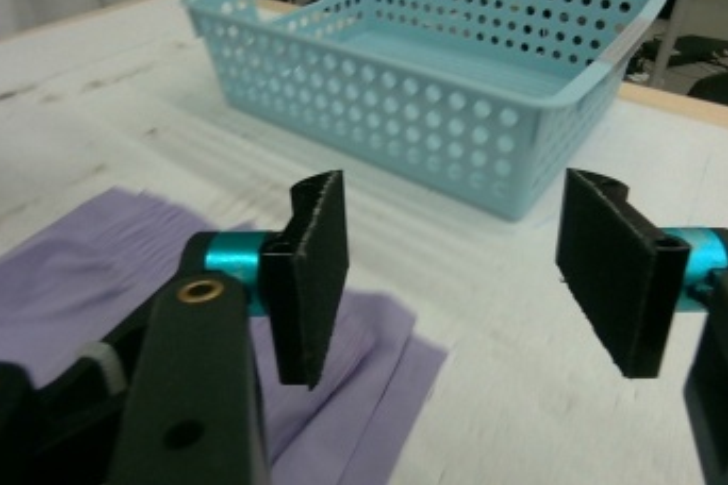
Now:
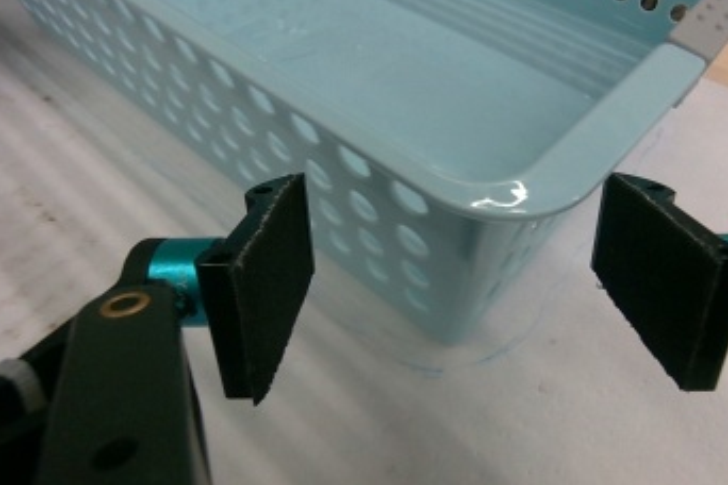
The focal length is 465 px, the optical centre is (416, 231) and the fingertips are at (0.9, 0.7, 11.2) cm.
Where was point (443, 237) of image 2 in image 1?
[520, 139]
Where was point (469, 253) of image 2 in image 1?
[534, 139]
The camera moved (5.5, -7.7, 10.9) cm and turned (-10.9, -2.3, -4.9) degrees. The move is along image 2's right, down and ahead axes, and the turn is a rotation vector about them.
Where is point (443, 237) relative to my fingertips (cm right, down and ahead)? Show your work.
In image 1: (520, 139)
Lens distortion: small
Corrected for the turn = (520, 139) rotated by (10.9, 2.3, 4.9) degrees = (558, 52)
Disparity in y = 52 - 237 = -185 px
Pixels from centre = 52 - 231 = -179 px
Depth = (focal length × move down - pixels from centre × move ahead) / disparity = (465 × (-7.7) - (-179) × 10.9) / (-185) = (-3580.5 - (-1951.1)) / (-185) = -1629.4 / (-185) = 8.8 cm
Right of the camera = (x - centre x) × depth / focal length = (443 - 416) × 8.8 / 465 = 0.5 cm
Down from the camera = (y - centre y) × depth / focal length = (237 - 231) × 8.8 / 465 = 0.1 cm
From the fingertips = (right, down, depth) - fingertips = (0.5, 0.1, 8.8) - (0.9, 0.7, 11.2) = (-0.4, -0.6, -2.4) cm
Between the fingers? maybe
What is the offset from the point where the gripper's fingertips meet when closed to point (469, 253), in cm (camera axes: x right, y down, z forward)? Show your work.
In image 1: (534, 139)
Lens distortion: small
Corrected for the turn = (534, 139) rotated by (10.9, 2.3, 4.9) degrees = (573, 53)
Disparity in y = 53 - 253 = -200 px
Pixels from centre = 53 - 231 = -178 px
Depth = (focal length × move down - pixels from centre × move ahead) / disparity = (465 × (-7.7) - (-178) × 10.9) / (-200) = (-3580.5 - (-1940.2)) / (-200) = -1640.3 / (-200) = 8.2 cm
Right of the camera = (x - centre x) × depth / focal length = (469 - 416) × 8.2 / 465 = 0.9 cm
Down from the camera = (y - centre y) × depth / focal length = (253 - 231) × 8.2 / 465 = 0.4 cm
From the fingertips = (right, down, depth) - fingertips = (0.9, 0.4, 8.2) - (0.9, 0.7, 11.2) = (0.0, -0.3, -3.0) cm
Between the fingers? maybe
